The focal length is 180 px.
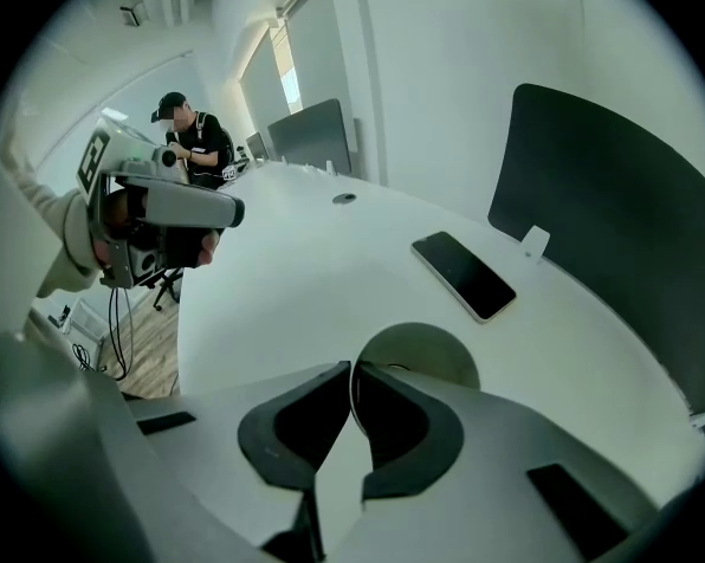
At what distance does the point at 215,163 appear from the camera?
0.962 m

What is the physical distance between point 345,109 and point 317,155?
0.212 m

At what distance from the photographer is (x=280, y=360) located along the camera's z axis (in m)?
0.208

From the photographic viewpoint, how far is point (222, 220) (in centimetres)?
12.2

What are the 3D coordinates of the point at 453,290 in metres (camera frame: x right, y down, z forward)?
(0.136, 0.012, 0.221)

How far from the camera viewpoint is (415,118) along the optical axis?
1.108 ft

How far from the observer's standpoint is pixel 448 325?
0.200 meters

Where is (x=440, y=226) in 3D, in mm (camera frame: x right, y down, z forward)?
(171, -107, 318)

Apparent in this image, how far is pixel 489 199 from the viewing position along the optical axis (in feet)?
1.083

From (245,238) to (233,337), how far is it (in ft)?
0.950

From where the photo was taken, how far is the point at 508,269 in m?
0.229

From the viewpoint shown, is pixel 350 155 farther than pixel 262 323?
Yes

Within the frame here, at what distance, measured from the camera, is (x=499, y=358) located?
0.161m

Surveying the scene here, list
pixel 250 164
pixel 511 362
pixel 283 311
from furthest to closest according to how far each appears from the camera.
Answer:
pixel 250 164, pixel 283 311, pixel 511 362

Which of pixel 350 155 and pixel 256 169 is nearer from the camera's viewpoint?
pixel 350 155

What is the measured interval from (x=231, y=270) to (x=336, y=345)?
0.299 metres

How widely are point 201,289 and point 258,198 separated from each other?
1.483ft

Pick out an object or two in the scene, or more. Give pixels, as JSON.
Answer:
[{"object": "person", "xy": [192, 131]}]
